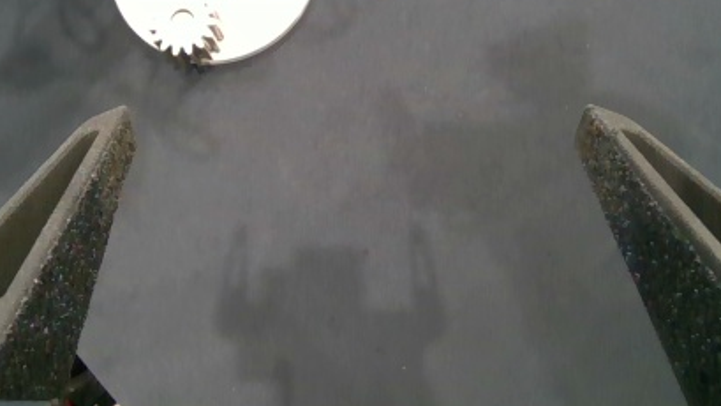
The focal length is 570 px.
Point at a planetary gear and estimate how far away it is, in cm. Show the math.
Pixel: (185, 34)
Edge pixels: (169, 53), (212, 11)
Span in pixels = sqrt((212 - 169)**2 + (53 - 11)**2) = 60 px
Real span ~ 3.6 cm
Distance from the camera = focal length * real span / span in pixels = 570 * 3.6 / 60 = 34.2 cm
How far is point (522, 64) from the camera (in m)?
0.35
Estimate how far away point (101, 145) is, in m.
0.11
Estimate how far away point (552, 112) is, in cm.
34.8
